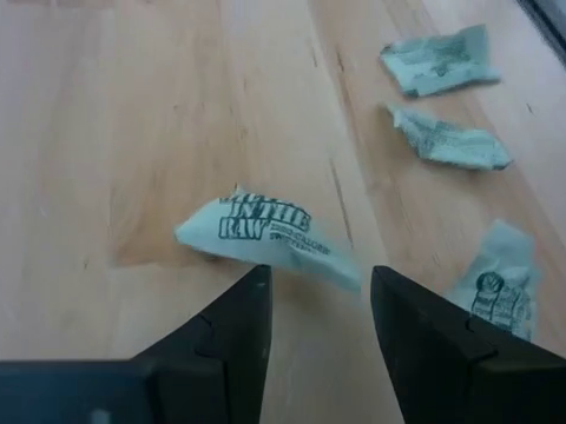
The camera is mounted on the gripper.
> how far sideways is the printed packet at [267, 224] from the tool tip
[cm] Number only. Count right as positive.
-1.6
